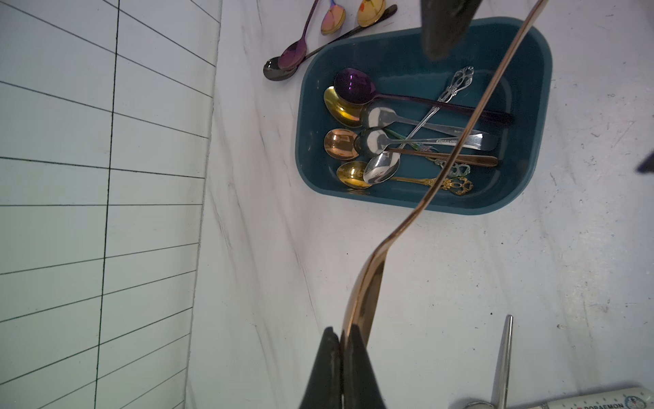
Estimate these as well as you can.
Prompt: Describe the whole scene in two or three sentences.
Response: A gripper holds a copper-coloured utensil above a white, marble-patterned surface. A teal container of spoons in gold, silver, copper and purple sits near the top, with a few more spoons lying beside it. White tiles with dark grout lines cover the left side.

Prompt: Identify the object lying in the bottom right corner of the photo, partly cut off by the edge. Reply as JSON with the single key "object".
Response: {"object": "a pale strip with dark markings, resembling a ruler or measuring tape"}

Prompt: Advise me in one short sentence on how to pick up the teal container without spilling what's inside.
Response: Grip it firmly by opposite sides and keep it level as you lift.

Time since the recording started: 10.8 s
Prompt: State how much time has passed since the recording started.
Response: 10.8 seconds

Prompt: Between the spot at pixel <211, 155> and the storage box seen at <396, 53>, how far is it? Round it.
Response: Estimated: 36 cm.

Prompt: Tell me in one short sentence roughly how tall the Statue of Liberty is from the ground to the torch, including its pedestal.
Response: It stands about 93 metres (305 feet) tall.

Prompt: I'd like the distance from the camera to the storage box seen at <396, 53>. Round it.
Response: Its depth is about 25 cm.

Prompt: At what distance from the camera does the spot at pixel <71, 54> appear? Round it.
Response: Roughly 29 cm.

